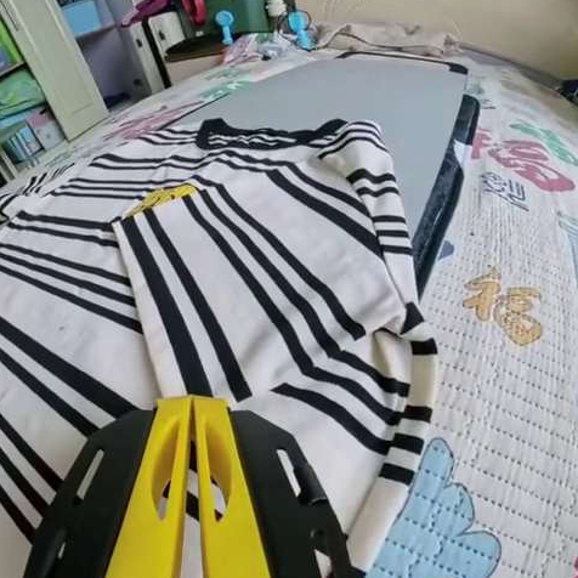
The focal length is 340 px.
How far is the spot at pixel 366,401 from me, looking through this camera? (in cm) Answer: It's roughly 22.9 cm from the lens.
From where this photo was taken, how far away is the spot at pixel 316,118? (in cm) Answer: 63.1 cm.
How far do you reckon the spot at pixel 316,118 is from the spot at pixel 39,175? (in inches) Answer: 27.9 in
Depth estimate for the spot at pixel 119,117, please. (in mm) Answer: Maybe 1066 mm.
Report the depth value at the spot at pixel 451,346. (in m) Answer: Its depth is about 0.276 m.
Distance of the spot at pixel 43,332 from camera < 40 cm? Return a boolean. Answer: True
